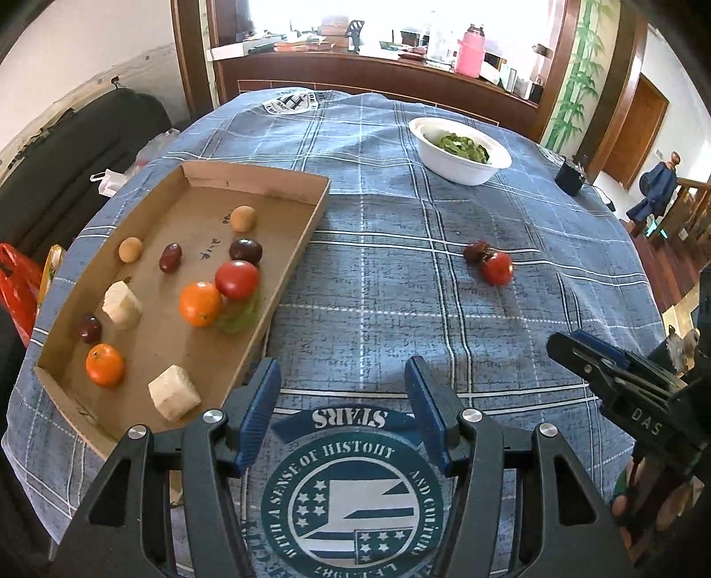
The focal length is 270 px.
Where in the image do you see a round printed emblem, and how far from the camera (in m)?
[352, 498], 0.139 m

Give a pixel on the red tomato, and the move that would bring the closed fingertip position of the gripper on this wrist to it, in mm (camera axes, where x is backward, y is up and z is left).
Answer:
(496, 268), offset (-93, 56, -142)

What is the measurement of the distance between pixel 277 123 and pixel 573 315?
522 millimetres

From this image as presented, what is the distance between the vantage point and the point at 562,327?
0.213 metres

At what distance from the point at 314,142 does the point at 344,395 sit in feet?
1.160

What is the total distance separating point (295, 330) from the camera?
20.5cm

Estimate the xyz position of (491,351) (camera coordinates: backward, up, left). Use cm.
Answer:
(-19.9, -4.9, -12.3)

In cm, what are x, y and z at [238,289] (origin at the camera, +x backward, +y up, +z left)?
(-19.6, 0.2, 7.8)

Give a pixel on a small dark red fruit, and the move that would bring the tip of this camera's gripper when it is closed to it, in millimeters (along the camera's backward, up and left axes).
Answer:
(475, 250), offset (-111, 74, -129)

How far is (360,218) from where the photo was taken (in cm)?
27.6

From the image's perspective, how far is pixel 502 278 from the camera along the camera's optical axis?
0.732ft

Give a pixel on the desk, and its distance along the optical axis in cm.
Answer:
[392, 311], 21.8 cm

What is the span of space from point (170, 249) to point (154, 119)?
3.694 feet

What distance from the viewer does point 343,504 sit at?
0.447 ft

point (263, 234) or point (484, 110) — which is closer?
point (263, 234)

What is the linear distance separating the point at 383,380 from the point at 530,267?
8.30 inches

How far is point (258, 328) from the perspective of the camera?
0.166 m

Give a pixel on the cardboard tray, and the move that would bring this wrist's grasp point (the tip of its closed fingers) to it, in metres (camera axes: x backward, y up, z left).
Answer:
(289,266), offset (-0.064, 0.053, 0.037)

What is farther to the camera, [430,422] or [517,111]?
[517,111]

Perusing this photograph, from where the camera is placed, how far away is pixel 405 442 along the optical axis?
160mm

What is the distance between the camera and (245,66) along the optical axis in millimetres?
727

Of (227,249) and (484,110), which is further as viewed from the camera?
(484,110)
